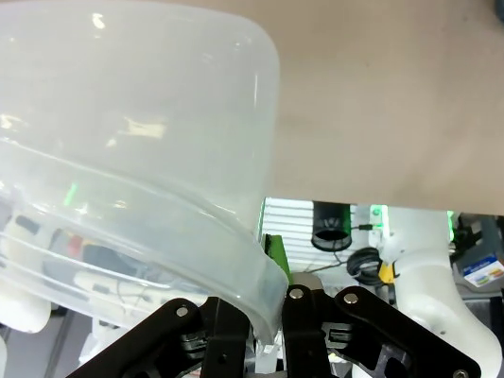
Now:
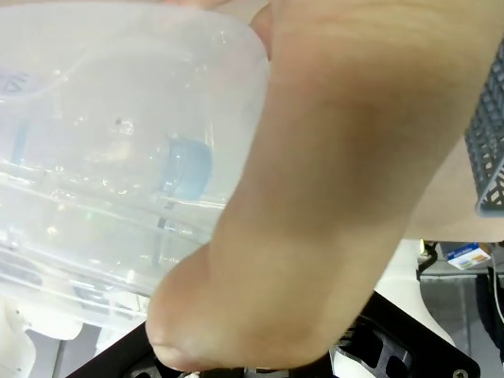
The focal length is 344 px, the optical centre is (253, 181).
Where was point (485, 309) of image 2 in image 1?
[501, 332]
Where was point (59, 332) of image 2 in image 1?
[21, 323]
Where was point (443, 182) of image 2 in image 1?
[485, 117]
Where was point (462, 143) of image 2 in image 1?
out of view
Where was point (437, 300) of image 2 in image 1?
hidden
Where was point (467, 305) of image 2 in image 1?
hidden
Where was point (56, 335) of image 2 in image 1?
[18, 326]
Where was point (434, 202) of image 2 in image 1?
[475, 149]
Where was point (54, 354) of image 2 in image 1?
[43, 373]
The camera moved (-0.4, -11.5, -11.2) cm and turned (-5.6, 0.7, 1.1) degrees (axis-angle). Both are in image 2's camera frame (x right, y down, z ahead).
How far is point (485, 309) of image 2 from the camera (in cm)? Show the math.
Match in image 1: (501, 332)
Lens distortion: too large to triangulate
Depth ~ 205.9 cm
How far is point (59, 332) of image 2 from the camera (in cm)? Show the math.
Match in image 1: (21, 323)
Lens distortion: too large to triangulate
Depth ~ 64.2 cm
